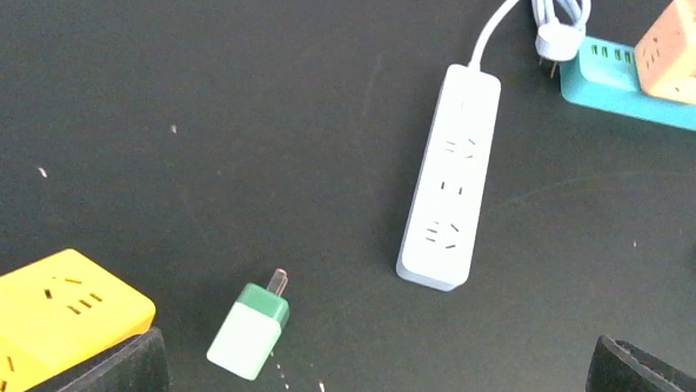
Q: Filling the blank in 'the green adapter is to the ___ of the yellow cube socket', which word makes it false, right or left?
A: left
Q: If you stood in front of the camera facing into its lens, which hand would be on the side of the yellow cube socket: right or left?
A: right
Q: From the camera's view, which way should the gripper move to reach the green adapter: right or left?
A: left
